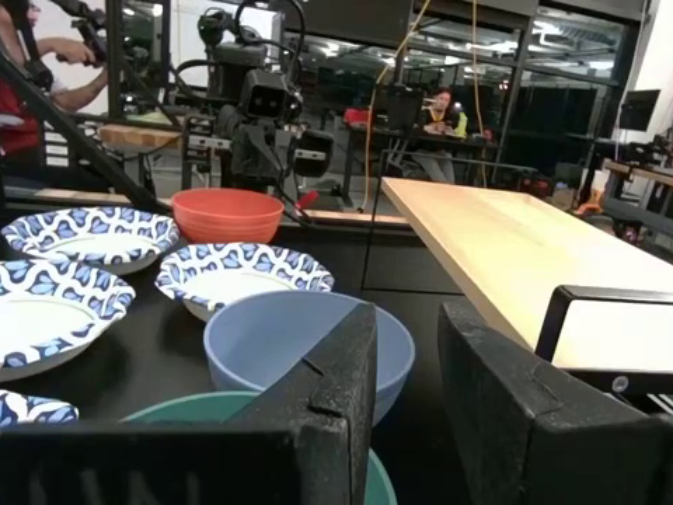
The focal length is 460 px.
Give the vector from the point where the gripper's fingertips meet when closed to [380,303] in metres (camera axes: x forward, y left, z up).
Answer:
(0.434, -0.034, -0.042)

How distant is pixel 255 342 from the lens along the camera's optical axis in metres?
0.368

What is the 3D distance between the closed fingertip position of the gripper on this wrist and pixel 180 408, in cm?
18.2

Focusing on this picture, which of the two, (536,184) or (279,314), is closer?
(279,314)

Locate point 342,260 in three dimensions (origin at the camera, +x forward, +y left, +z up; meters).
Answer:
(0.663, -0.010, -0.011)

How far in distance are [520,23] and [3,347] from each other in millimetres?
5222

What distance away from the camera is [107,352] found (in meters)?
0.405

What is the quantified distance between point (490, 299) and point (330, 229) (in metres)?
0.532

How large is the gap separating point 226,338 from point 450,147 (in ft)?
13.671

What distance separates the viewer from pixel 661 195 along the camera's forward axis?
318.7cm

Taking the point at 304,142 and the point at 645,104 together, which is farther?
the point at 645,104

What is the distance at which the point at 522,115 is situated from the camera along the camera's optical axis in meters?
4.777

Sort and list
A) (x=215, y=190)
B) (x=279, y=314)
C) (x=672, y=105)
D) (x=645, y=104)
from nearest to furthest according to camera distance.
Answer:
1. (x=279, y=314)
2. (x=215, y=190)
3. (x=645, y=104)
4. (x=672, y=105)

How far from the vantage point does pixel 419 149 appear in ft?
13.722

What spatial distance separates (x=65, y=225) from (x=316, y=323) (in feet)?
1.312

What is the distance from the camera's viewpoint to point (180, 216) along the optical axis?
23.30 inches

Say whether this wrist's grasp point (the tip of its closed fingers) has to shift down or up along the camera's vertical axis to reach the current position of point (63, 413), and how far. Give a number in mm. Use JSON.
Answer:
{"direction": "down", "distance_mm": 76}

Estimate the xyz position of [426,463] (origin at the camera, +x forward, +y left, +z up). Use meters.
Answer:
(0.313, -0.063, -0.147)

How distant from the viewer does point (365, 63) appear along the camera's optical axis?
426.0 centimetres

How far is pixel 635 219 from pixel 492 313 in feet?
11.304

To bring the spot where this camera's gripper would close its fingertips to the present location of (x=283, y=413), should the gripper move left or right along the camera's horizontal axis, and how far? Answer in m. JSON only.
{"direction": "left", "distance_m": 0.026}

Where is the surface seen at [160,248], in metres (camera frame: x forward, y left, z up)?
(0.539, 0.200, 0.004)

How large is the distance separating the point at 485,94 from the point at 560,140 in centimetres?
99.3

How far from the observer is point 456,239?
1.113 ft

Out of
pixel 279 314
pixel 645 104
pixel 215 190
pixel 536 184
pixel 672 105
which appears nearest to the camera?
pixel 279 314

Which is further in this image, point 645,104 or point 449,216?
point 645,104

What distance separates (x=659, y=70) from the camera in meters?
4.033
